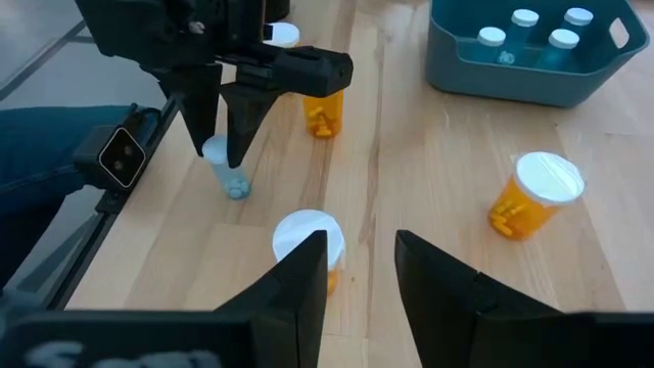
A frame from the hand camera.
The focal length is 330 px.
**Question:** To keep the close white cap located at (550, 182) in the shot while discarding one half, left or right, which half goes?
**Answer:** left

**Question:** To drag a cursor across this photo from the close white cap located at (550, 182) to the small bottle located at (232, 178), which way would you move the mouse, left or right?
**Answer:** left

